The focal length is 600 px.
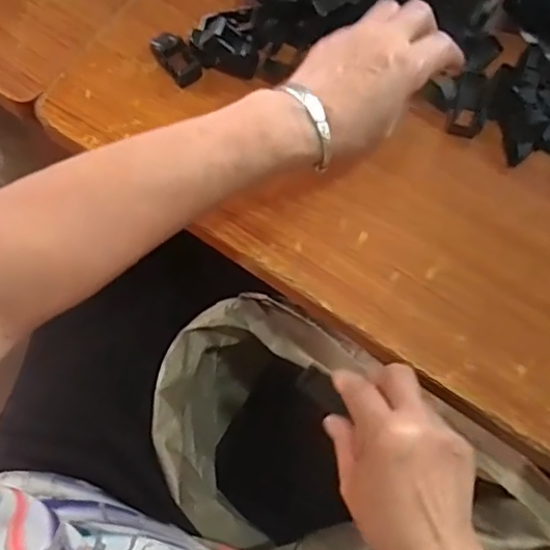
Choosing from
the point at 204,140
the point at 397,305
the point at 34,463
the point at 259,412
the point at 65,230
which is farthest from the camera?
the point at 259,412

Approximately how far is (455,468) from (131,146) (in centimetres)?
27.6

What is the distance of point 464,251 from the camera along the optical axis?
1.501ft

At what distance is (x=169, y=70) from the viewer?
48.1 centimetres

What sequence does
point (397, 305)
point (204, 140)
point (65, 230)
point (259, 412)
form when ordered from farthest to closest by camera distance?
point (259, 412) → point (397, 305) → point (204, 140) → point (65, 230)

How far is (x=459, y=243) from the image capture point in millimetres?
461

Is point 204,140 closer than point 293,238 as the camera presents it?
Yes

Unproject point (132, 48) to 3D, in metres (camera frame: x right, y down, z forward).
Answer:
(-0.121, -0.191, 0.492)

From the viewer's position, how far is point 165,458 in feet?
1.69

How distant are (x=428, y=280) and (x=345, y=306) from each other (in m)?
0.07

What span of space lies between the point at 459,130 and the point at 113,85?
0.927 ft

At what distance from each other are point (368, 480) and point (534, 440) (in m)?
0.13

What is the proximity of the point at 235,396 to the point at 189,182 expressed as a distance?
565 millimetres

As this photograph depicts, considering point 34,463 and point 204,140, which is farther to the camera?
point 34,463

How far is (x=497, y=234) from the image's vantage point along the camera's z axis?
1.522 feet

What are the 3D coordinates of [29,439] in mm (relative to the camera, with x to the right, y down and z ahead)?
(-213, 142, 500)

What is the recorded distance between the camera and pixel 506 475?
499mm

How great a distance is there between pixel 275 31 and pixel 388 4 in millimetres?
109

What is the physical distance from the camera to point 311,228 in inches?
18.03

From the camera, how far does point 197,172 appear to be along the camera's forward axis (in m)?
0.35

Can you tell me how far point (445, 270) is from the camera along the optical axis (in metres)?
0.45

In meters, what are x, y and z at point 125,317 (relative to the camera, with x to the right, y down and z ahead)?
(-0.143, 0.039, 0.552)

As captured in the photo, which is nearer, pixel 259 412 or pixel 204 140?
pixel 204 140
